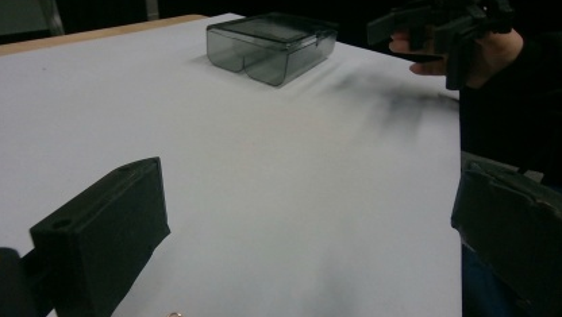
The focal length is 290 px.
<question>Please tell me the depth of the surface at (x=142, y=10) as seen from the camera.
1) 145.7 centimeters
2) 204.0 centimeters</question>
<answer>2) 204.0 centimeters</answer>
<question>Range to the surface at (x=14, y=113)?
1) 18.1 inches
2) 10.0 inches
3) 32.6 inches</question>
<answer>2) 10.0 inches</answer>
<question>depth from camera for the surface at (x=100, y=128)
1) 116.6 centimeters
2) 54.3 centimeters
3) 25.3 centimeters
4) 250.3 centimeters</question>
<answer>3) 25.3 centimeters</answer>
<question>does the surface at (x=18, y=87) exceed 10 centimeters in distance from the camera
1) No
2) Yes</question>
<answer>2) Yes</answer>
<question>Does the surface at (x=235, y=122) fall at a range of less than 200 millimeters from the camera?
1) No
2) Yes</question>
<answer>1) No</answer>
